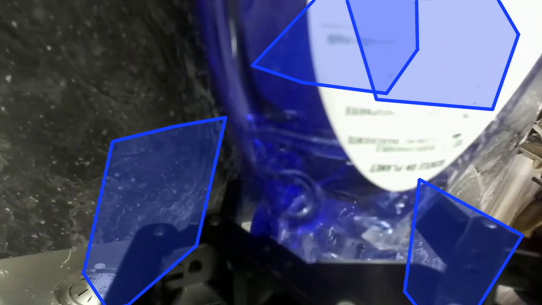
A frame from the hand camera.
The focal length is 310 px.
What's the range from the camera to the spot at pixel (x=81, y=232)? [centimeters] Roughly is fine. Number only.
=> 16
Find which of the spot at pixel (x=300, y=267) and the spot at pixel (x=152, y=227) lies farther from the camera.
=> spot at pixel (x=152, y=227)
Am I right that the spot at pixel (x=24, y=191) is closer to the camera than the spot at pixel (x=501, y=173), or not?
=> yes
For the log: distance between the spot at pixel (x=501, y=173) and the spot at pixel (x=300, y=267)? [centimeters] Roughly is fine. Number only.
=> 18
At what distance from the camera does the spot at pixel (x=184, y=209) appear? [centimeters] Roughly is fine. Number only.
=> 17
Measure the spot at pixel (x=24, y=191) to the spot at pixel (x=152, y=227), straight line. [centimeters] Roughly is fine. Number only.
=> 8
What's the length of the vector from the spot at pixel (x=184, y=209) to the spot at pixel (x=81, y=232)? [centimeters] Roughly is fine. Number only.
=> 5
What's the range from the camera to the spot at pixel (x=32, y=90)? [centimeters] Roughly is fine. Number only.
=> 12
